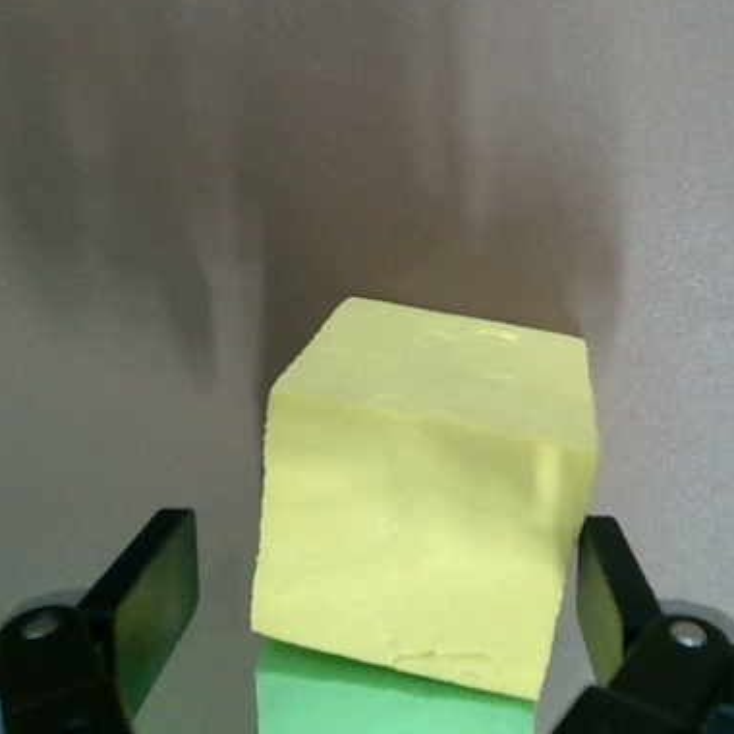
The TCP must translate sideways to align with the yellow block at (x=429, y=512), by 9mm to the right.
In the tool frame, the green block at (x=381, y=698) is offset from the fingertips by 0mm to the left, 19mm down and 19mm back.
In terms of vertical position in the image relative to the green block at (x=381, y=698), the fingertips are further up.
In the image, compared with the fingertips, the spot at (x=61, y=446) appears higher.
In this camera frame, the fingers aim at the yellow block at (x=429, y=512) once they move up.
